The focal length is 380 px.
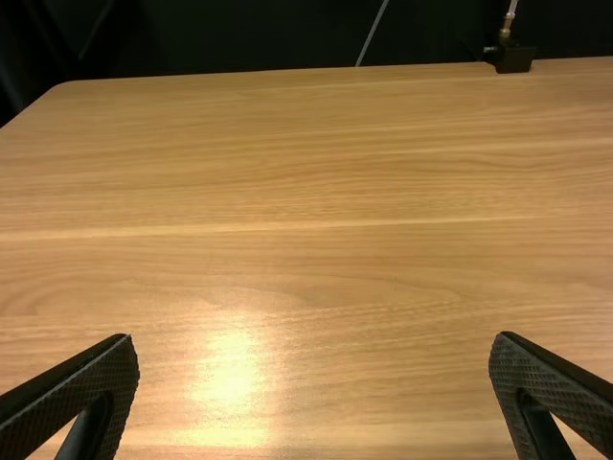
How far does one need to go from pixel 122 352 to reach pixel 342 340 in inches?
6.85

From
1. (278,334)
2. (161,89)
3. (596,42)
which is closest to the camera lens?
(278,334)

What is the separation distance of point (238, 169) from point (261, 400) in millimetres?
234

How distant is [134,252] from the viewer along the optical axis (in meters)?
0.299

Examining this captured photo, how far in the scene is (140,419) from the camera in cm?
20.4

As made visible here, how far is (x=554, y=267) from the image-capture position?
0.268 m

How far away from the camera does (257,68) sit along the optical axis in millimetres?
621

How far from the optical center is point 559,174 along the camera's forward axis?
348 mm

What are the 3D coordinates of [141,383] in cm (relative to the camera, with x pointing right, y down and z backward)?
(-9.9, 9.1, -21.8)

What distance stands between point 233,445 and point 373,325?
0.106 meters

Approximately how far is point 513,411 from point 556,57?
727mm

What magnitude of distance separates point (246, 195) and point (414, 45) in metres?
0.427

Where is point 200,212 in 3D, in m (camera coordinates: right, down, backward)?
(-0.096, -0.014, -0.331)

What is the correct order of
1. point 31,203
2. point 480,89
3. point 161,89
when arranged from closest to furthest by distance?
point 31,203 < point 480,89 < point 161,89

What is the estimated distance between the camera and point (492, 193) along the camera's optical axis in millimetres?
332

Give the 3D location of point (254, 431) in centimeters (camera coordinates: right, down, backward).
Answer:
(-2.9, 10.7, -19.6)

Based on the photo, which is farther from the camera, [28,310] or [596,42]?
[596,42]

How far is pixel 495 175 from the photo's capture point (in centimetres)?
35.1

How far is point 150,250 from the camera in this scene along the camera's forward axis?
11.75 inches

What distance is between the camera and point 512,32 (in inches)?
22.95

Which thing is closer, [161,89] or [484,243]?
[484,243]

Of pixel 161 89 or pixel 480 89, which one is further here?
pixel 161 89

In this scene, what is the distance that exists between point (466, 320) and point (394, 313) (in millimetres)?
46
